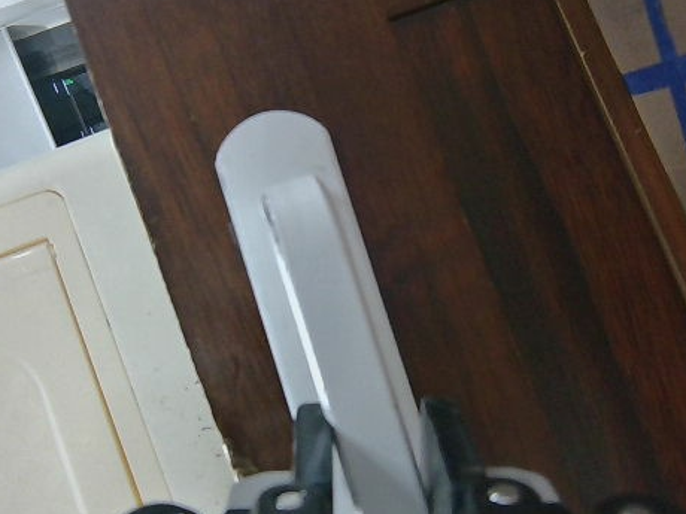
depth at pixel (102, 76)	18.0 centimeters
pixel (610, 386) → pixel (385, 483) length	17.3 centimeters
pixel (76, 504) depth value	26.7 centimeters
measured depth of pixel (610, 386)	28.2 centimeters
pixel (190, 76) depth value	18.2 centimeters
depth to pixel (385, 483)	14.0 centimeters
